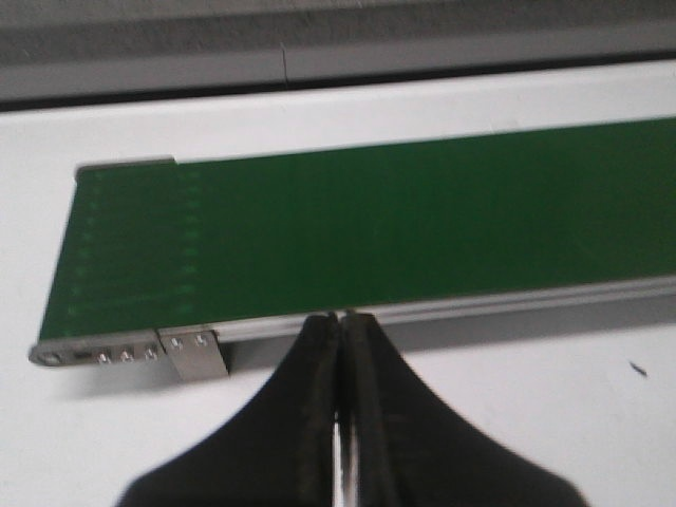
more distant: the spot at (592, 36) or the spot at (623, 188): spot at (592, 36)
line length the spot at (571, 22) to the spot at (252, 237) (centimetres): 41
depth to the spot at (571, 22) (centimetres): 54
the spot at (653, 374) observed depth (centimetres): 38
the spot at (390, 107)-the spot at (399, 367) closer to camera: spot at (399, 367)
